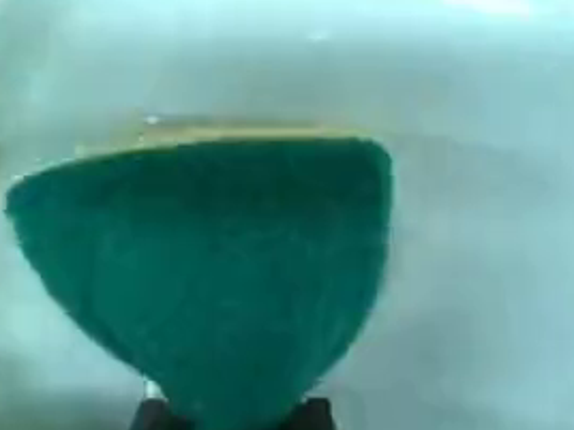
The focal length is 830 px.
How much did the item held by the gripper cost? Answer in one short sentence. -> The photo can't show what it cost, so I can't tell.
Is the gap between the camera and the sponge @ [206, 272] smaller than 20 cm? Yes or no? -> Yes.
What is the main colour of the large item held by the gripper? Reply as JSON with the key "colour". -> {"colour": "green"}
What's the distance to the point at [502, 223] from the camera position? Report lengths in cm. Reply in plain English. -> Estimated at 16.4 cm.
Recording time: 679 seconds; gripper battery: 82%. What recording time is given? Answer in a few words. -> 679 seconds
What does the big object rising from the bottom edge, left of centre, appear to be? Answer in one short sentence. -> It appears to be a scouring sponge.
